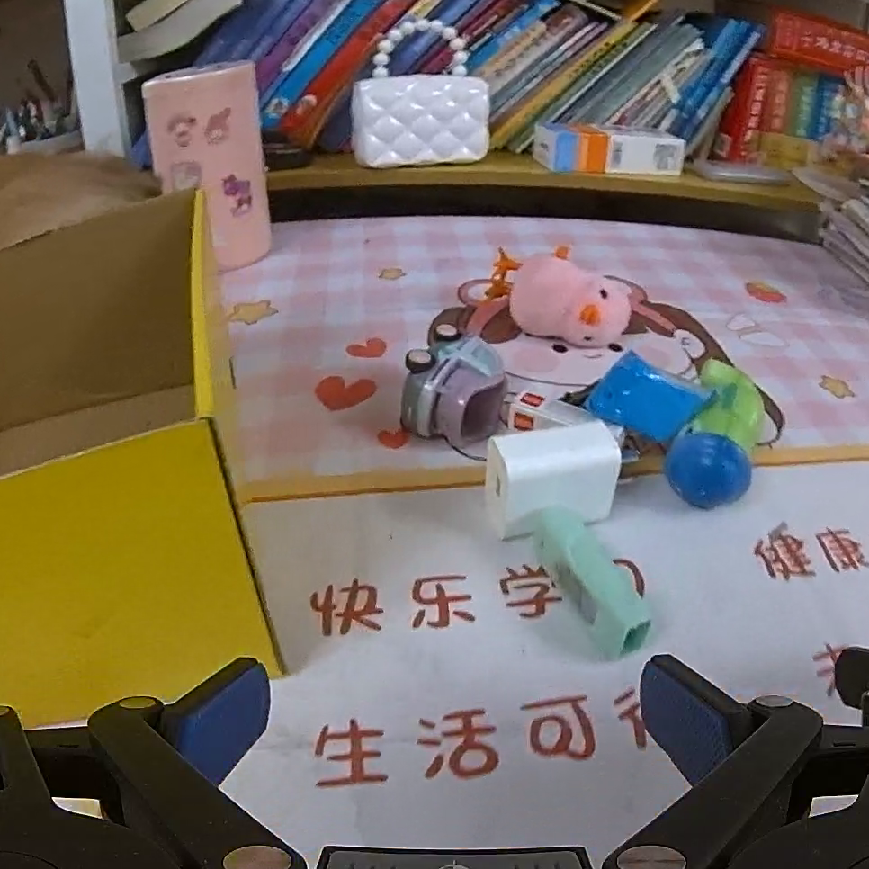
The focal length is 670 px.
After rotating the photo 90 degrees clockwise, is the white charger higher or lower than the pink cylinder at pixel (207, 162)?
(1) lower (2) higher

(1)

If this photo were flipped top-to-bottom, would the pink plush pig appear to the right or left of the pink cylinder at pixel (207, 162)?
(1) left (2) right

(2)

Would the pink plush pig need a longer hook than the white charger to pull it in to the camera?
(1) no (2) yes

(2)

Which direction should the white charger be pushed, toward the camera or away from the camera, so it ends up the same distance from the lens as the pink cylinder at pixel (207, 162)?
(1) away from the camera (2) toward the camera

(1)

